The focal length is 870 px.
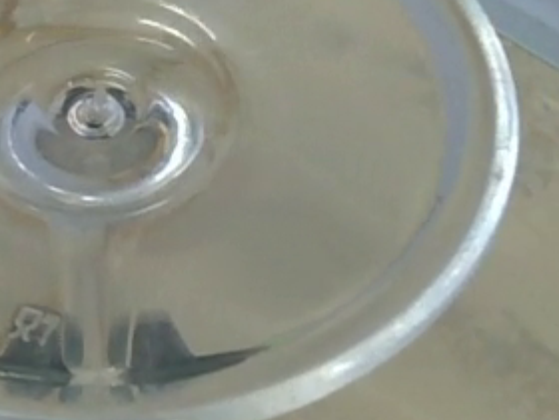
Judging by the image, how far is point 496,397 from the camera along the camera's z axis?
49.9 cm

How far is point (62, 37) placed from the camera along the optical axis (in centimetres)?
11.1

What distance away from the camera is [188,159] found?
4.17 inches

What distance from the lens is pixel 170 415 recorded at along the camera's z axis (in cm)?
8.5

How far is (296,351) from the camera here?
0.300 feet

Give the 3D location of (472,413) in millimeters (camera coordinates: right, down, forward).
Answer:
(101, 110, 493)

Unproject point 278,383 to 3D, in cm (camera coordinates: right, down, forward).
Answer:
(0.0, 1.7, 8.9)

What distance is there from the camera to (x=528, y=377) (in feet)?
1.663

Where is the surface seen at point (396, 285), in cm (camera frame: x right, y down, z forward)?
(1.2, 0.8, 9.7)

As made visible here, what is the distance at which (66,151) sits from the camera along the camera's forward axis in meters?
0.103

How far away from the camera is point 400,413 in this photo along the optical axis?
48.4 cm

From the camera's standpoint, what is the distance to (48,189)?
0.328 feet
